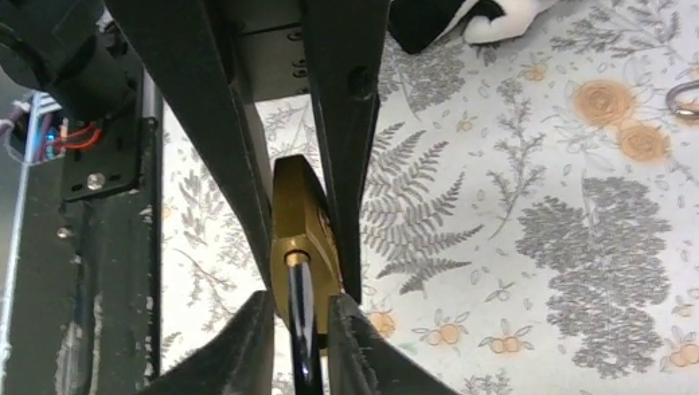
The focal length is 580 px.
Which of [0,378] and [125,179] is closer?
[0,378]

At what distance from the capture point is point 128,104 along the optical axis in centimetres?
50.2

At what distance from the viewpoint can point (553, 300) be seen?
363 millimetres

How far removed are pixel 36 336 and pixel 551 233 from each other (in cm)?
37.5

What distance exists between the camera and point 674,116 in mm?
409

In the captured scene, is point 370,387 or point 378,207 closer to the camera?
point 370,387

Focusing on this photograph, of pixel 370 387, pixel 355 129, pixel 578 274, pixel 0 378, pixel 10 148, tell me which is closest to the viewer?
pixel 370 387

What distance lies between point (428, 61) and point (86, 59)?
0.271m

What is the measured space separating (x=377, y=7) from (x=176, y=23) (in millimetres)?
45

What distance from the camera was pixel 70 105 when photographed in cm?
47.3

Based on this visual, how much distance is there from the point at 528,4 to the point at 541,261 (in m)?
0.187

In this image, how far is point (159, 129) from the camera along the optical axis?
1.633 ft

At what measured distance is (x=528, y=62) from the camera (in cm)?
45.3

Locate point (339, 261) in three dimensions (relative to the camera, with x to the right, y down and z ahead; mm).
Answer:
(-3, 20, 179)

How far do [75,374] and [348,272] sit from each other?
30.7cm

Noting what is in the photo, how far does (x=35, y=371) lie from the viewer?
0.399 meters

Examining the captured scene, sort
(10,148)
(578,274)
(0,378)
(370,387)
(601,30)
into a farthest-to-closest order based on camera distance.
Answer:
(10,148) → (601,30) → (0,378) → (578,274) → (370,387)

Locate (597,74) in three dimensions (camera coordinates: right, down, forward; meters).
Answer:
(0.177, -0.087, 0.437)

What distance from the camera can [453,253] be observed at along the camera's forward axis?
39.0cm

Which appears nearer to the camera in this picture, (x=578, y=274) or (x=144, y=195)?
(x=578, y=274)

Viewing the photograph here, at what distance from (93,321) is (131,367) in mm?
52

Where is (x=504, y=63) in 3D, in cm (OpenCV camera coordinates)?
(11.6, -10.1, 45.7)

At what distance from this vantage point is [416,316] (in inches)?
14.73
